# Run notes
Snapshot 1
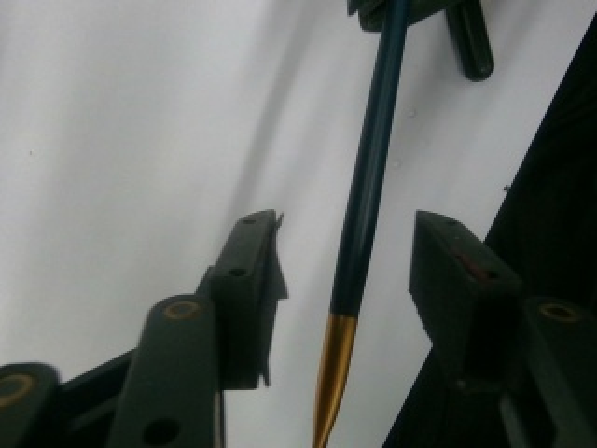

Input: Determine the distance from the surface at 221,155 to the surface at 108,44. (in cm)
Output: My estimate is 6 cm.
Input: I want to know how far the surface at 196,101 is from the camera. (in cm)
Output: I'd estimate 16 cm.
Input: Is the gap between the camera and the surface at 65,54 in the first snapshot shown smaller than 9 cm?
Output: no
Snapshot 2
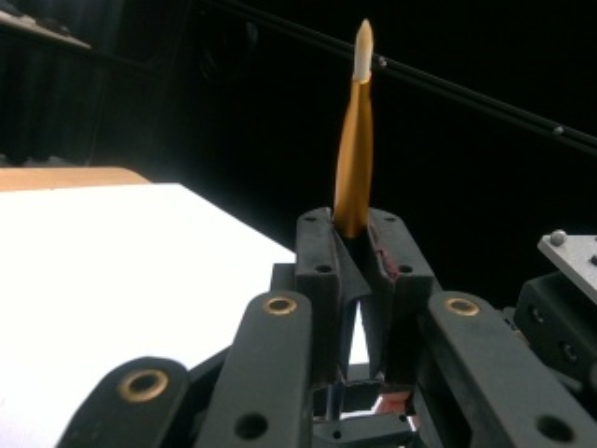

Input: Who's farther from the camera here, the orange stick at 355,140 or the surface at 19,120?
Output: The surface at 19,120.
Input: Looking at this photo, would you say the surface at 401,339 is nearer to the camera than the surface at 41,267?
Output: yes
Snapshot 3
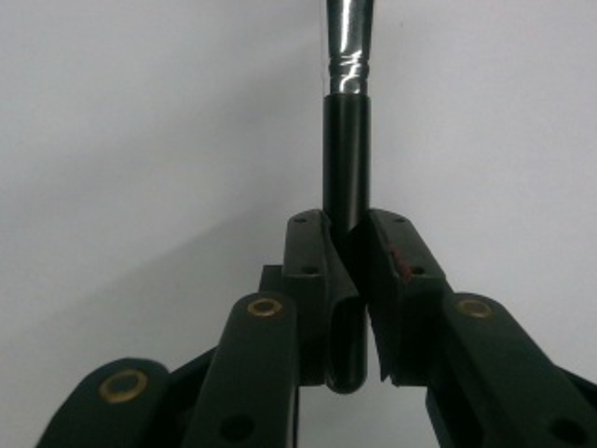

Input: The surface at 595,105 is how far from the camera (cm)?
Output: It's about 17 cm away.
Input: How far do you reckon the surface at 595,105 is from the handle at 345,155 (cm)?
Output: 15 cm or so.
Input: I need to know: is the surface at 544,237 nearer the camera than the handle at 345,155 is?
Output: no
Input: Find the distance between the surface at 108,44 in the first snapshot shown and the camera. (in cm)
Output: The depth is 15 cm.
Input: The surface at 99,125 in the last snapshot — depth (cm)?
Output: The depth is 14 cm.
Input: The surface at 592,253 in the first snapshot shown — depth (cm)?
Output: Roughly 24 cm from the viewpoint.
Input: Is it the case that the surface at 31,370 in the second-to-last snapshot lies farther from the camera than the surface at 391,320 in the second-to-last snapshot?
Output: yes
